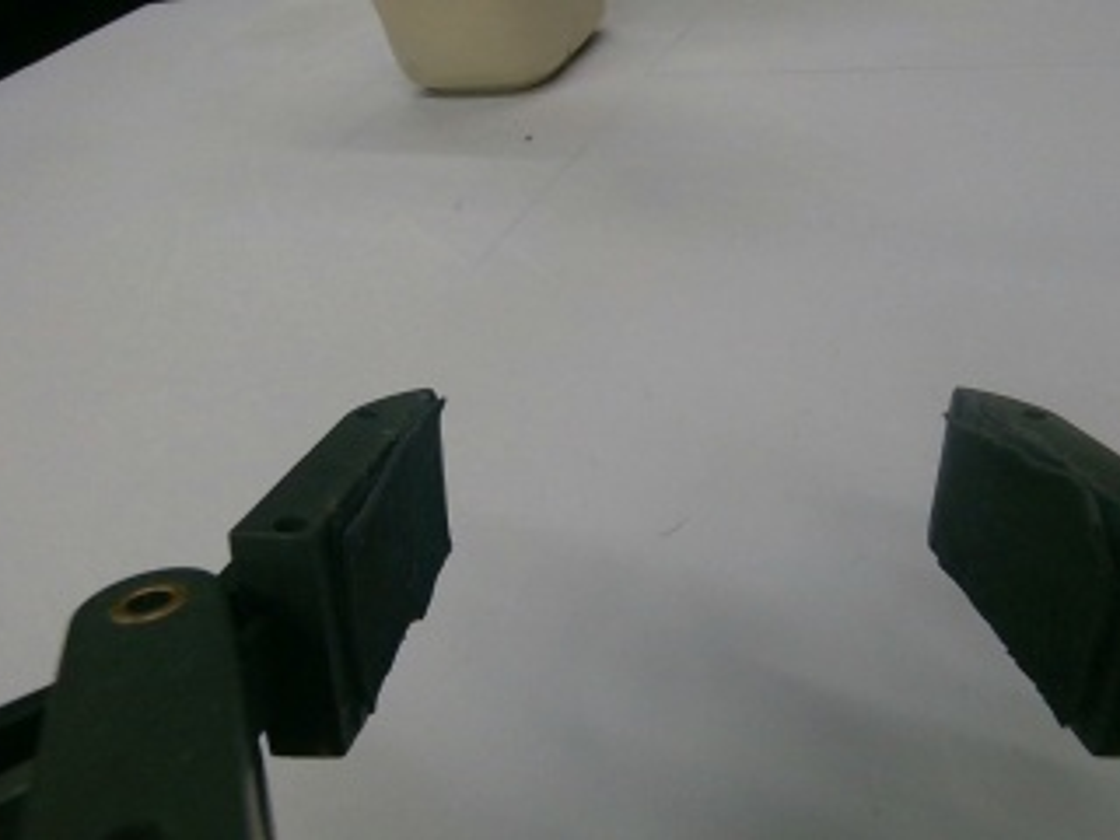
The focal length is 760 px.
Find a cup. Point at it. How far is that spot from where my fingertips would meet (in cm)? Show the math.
Where the fingertips would meet: pixel (688, 478), depth ≈ 11.2 cm
Cup: pixel (484, 40), depth ≈ 30.4 cm
Forward = object depth − fingertip depth = 30.4 − 11.2 = 19.2 cm
Right of the fingertips ≈ -6.6 cm
Down from the fingertips ≈ -16.2 cm
Straight-line distance = √(forward² + right² + down²) = √(19.2² + (-6.6)² + (-16.2)²) = 26.0 cm
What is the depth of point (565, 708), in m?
0.131
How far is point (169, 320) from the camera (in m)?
0.250
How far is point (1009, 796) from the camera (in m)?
0.109
